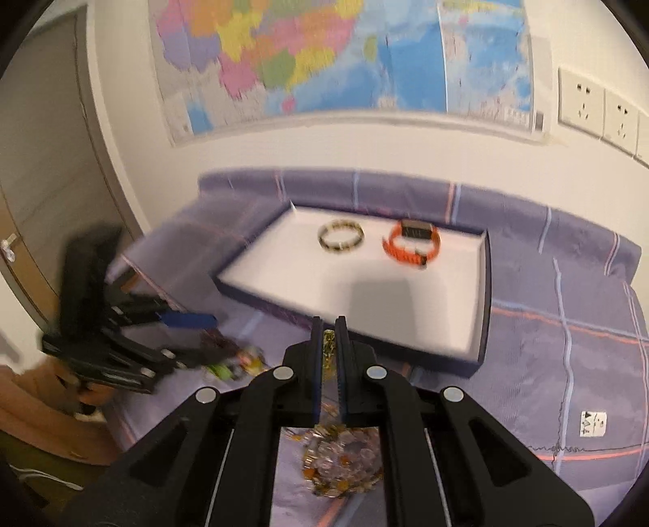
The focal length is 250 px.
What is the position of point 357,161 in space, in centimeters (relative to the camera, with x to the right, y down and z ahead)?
(5.5, -17.6, 41.5)

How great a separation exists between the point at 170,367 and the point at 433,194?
15.71 inches

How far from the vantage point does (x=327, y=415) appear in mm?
171

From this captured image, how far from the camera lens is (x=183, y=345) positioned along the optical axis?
0.240 m

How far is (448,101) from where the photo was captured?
0.891ft

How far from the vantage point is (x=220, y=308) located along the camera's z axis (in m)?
0.280

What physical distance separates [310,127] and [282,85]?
0.334ft

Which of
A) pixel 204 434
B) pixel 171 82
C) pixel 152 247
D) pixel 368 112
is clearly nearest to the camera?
pixel 204 434

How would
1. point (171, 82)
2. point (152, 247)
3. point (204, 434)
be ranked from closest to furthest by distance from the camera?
point (204, 434) → point (152, 247) → point (171, 82)

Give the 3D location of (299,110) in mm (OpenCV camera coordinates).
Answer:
(-51, -278, 396)

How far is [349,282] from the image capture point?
28.1 cm

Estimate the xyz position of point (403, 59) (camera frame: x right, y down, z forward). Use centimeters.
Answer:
(11.1, -29.1, 25.9)

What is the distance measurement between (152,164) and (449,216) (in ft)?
3.538

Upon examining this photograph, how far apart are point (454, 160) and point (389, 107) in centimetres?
13.1

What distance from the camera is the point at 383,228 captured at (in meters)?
0.335

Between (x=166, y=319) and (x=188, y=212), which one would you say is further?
(x=188, y=212)

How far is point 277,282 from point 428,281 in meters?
0.178

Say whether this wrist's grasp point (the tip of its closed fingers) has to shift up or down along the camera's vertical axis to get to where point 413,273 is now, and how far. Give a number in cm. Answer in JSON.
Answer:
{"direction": "up", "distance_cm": 2.3}

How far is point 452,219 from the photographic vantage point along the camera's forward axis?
0.360 m

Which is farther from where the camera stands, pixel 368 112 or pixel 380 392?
pixel 368 112

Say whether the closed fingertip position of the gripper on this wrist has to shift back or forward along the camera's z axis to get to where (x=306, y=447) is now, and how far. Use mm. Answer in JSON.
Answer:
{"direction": "forward", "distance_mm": 23}

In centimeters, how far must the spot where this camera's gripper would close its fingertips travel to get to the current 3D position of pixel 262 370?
11.5

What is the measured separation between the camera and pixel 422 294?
0.818 ft

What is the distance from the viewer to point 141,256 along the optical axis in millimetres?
403

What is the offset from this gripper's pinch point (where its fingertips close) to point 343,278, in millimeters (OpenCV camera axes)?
(18, -17, 157)

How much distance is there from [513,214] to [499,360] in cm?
24.1
